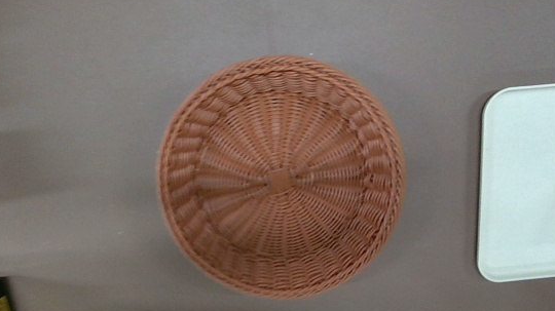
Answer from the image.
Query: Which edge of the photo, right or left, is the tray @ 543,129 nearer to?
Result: right
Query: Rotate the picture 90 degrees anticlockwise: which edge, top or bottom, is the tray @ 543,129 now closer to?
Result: top
